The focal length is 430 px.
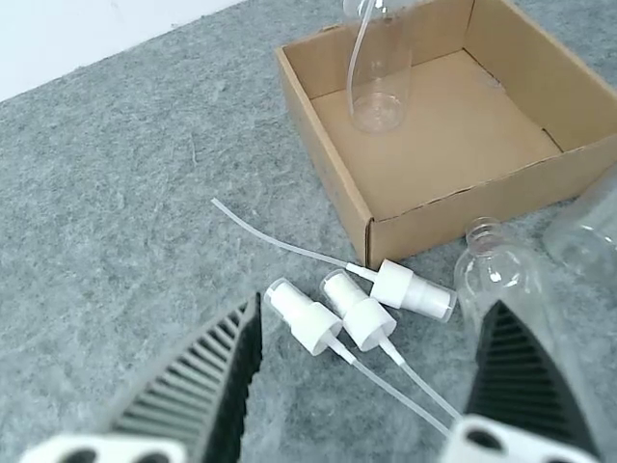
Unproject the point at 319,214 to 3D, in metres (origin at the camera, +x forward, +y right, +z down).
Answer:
(0.303, 0.008, -0.015)

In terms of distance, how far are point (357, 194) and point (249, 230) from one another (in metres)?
0.103

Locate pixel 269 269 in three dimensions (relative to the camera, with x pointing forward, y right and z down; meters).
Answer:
(0.284, -0.026, 0.022)

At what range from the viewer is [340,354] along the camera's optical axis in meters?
0.232

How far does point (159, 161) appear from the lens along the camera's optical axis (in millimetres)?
355

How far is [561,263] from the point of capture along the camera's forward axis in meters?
0.253

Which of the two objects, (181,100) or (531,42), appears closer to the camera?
(531,42)

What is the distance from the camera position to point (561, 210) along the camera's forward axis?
0.272m

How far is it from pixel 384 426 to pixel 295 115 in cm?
21.6

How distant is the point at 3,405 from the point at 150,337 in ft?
0.311

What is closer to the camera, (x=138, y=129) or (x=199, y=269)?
(x=199, y=269)

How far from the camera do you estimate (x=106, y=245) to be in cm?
31.7

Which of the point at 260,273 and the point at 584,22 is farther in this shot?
the point at 584,22

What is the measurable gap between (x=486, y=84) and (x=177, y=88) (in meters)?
0.270

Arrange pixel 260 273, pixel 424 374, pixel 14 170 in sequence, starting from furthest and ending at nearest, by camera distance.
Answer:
pixel 14 170, pixel 260 273, pixel 424 374

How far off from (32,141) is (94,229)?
0.452 feet

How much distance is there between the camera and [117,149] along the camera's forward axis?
371 millimetres

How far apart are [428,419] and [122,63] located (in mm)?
424

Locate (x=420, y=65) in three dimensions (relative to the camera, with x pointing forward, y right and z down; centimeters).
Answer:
(37.2, 9.6, -14.5)

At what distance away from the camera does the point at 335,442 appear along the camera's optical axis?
0.708 ft

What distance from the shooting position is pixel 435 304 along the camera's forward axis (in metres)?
0.228

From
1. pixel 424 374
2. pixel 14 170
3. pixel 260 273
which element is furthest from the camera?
pixel 14 170

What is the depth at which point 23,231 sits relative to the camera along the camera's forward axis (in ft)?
1.101
